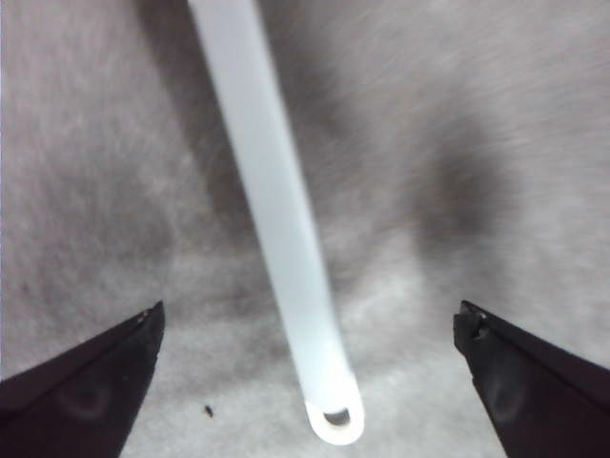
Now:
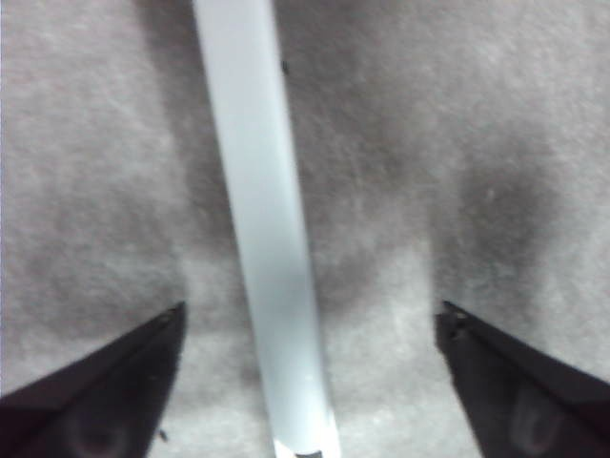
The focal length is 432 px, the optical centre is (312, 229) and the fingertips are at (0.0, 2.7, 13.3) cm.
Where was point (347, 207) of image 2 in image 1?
[347, 199]
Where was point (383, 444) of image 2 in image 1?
[399, 400]
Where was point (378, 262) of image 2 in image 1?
[377, 244]
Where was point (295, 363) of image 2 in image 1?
[319, 335]
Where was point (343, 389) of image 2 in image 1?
[360, 356]
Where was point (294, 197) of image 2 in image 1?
[302, 194]
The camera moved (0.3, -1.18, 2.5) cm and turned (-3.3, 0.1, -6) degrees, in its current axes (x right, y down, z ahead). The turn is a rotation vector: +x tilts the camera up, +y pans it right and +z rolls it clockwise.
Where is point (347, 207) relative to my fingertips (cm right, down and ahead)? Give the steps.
Same point in image 1: (347, 199)
Lens distortion: small
Corrected for the turn = (347, 199) rotated by (3.3, -0.1, 6) degrees = (351, 178)
Shift in y = 178 − 207 = -29 px
Pixels from centre = 178 − 229 = -51 px
Depth = (focal length × move down − pixels from centre × move ahead) / shift = (432 × (-1.18) − (-51) × 2.5) / (-29) = (-509.76 − (-127.5)) / (-29) = -382.26 / (-29) = 13.2 cm
Right of the camera = (x − centre x) × depth / focal length = (347 − 312) × 13.2 / 432 = 1.1 cm
Down from the camera = (y − centre y) × depth / focal length = (207 − 229) × 13.2 / 432 = -0.7 cm
From the fingertips = (right, down, depth) − fingertips = (1.1, -0.7, 13.2) − (0.0, 2.7, 13.3) = (1.1, -3.4, -0.1) cm
Between the fingers? no
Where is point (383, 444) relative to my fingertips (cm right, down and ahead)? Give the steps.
Same point in image 1: (399, 400)
Lens distortion: small
Corrected for the turn = (399, 400) rotated by (3.3, -0.1, 6) degrees = (380, 380)
Shift in y = 380 − 444 = -64 px
Pixels from centre = 380 − 229 = 151 px
Depth = (focal length × move down − pixels from centre × move ahead) / shift = (432 × (-1.18) − 151 × 2.5) / (-64) = (-509.76 − 377.5) / (-64) = -887.26 / (-64) = 13.9 cm
Right of the camera = (x − centre x) × depth / focal length = (383 − 312) × 13.9 / 432 = 2.3 cm
Down from the camera = (y − centre y) × depth / focal length = (444 − 229) × 13.9 / 432 = 6.9 cm
From the fingertips = (right, down, depth) − fingertips = (2.3, 6.9, 13.9) − (0.0, 2.7, 13.3) = (2.3, 4.2, 0.6) cm
Between the fingers? no
